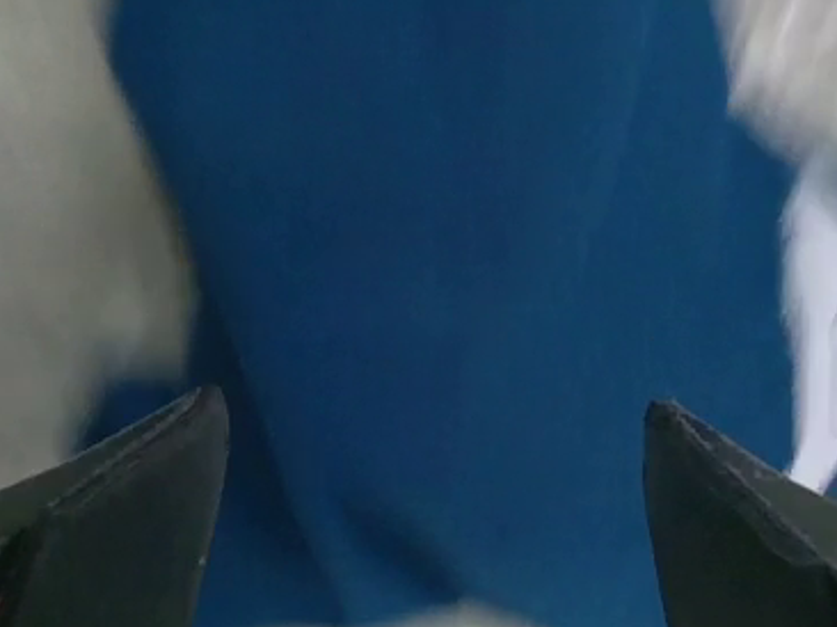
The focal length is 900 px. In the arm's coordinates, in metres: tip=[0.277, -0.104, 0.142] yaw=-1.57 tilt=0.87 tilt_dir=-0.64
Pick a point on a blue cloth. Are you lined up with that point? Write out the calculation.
Blue cloth: at (417, 53)
Going straight down, the gripper lands at: (182, 288)
Offset right in the picture ≈ 0.070 m
Offset up in the picture ≈ 0.066 m
Picture right, in the arm's axes = (cos(yaw), sin(yaw)) = (cos(-1.57), sin(-1.57)) = (0.001, -1.000)
Picture up, in the arm's axes = (-sin(yaw), cos(yaw)) = (1.000, 0.001)
Move = offset right × picture right + offset up × picture up = 0.070 × (0.001, -1.000) + 0.066 × (1.000, 0.001) = (0.066, -0.070) m
Goal = tip + move = (0.277, -0.104) + (0.066, -0.070) = (0.343, -0.174) m
Length of the move = √(0.066² + (-0.070)²) = 0.096 m
Lined up (within 0.02 m)? 0.096 ≥ 0.02, so no
